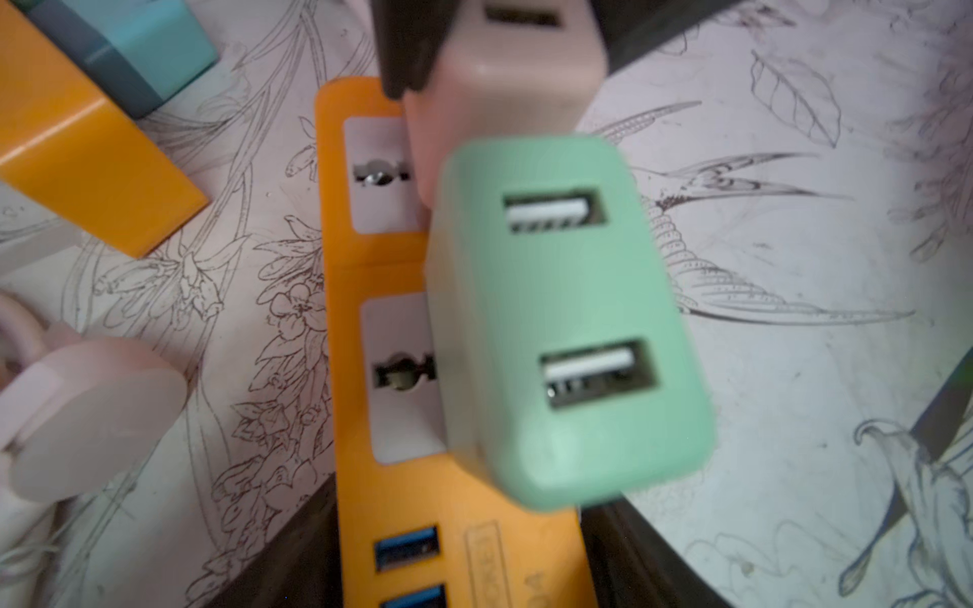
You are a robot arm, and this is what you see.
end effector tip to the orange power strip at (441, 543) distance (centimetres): 3
